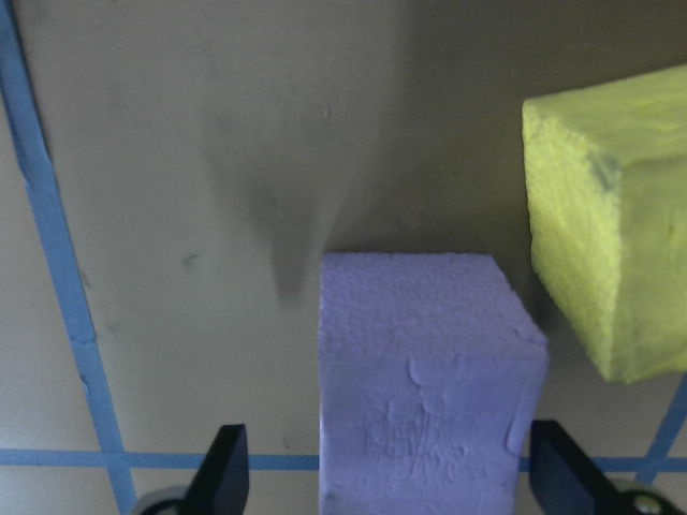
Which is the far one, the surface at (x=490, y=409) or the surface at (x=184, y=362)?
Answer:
The surface at (x=184, y=362)
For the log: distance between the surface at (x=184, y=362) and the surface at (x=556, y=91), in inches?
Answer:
6.3 inches
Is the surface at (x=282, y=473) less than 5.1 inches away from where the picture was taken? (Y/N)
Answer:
N
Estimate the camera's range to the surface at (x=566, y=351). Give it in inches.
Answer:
7.6 inches
